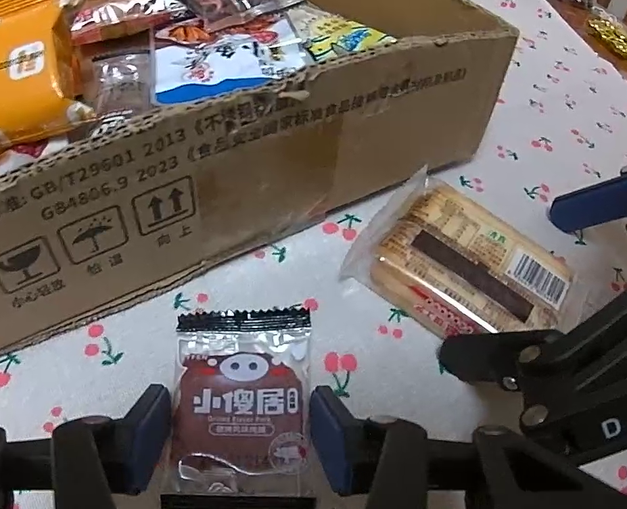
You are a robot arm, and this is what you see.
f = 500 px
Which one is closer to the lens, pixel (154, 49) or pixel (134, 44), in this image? pixel (154, 49)
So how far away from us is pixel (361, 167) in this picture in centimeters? about 19.9 centimeters
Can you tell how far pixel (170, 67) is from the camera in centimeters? about 21.7 centimeters
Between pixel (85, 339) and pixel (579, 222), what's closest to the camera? pixel (85, 339)
